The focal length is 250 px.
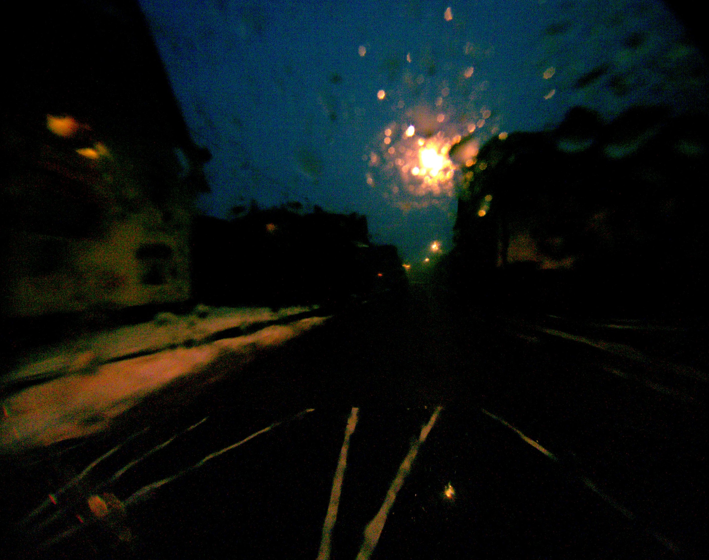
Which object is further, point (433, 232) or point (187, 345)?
point (187, 345)

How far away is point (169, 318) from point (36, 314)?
4.10 meters

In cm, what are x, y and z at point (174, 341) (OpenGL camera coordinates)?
(-428, -138, -587)

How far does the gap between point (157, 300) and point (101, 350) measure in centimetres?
395

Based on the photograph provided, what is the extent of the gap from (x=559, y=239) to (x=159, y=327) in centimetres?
2015

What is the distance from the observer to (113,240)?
22.5 feet

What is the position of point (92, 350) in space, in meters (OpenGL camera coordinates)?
(-5.36, -1.38, -5.06)

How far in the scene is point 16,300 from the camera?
4.80 metres

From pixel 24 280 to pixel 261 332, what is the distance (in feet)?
15.5

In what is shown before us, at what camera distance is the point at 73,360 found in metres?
4.55

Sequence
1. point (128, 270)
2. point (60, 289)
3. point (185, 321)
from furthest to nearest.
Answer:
point (185, 321) > point (128, 270) > point (60, 289)

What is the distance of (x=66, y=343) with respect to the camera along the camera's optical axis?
5.60 m

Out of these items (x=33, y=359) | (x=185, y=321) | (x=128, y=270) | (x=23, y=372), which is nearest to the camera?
(x=23, y=372)

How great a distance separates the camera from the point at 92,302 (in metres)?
6.28

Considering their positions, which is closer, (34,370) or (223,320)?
(34,370)

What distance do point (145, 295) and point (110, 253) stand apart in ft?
5.81

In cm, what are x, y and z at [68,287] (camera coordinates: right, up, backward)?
(-659, -10, -571)

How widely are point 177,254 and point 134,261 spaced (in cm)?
219

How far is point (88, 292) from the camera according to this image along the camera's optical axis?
6.16 metres

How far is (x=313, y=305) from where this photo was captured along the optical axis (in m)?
15.1

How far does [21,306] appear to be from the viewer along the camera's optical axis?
4875mm

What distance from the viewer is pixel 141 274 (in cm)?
787

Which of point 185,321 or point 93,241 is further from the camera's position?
point 185,321
